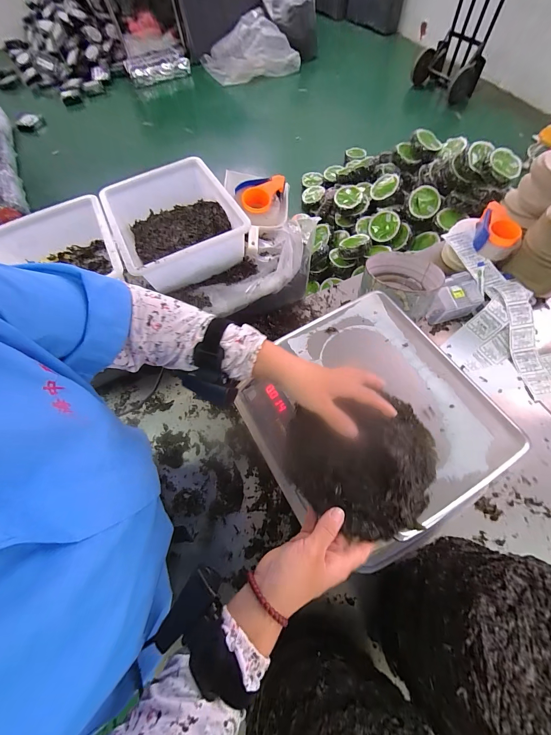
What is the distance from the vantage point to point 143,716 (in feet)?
0.776

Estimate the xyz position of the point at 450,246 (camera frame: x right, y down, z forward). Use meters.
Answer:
(0.534, -0.370, 0.870)

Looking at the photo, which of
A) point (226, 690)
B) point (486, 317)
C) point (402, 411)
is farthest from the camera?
point (486, 317)

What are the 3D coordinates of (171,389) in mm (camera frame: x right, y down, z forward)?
(-282, 59, 772)

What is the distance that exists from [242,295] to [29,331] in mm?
503

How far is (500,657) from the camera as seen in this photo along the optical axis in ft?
0.921

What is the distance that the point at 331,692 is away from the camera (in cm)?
35.0

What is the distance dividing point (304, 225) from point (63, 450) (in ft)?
2.489

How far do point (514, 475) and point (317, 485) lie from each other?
570 mm

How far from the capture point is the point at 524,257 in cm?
78.3

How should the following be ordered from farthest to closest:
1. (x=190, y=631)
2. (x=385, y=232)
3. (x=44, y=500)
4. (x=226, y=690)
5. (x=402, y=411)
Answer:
(x=385, y=232), (x=402, y=411), (x=190, y=631), (x=226, y=690), (x=44, y=500)

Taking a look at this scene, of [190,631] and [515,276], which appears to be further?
[515,276]

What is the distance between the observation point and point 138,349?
33.0 centimetres

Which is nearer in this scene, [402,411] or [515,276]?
[402,411]

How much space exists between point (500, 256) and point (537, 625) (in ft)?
2.836

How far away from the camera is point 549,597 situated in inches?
12.23

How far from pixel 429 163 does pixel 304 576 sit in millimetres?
2050

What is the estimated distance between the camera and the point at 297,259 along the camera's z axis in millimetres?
739

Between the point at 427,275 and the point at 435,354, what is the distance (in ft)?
1.395

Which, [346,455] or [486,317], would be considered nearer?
[346,455]

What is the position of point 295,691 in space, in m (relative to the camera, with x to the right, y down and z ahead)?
(0.026, 0.413, 0.364)

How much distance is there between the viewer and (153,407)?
752mm

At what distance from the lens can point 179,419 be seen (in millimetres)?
734
